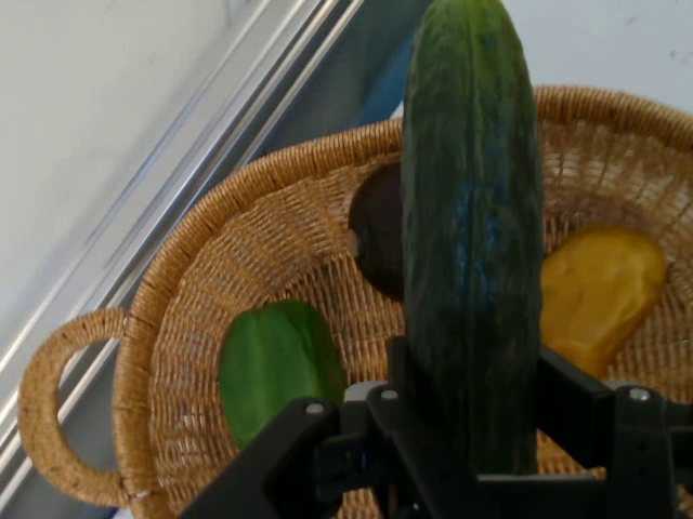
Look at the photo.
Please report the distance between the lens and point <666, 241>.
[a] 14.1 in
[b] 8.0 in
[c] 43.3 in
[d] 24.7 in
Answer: [a]
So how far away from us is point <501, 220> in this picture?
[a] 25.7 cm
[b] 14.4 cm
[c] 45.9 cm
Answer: [b]
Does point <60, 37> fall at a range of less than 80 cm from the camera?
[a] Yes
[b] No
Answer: [a]
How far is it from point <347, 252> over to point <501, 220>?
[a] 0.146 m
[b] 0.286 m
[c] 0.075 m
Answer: [b]
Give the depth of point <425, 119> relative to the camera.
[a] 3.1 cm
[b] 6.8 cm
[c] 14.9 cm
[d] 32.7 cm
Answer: [c]
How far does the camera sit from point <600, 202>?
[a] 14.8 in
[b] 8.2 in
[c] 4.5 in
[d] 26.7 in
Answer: [a]
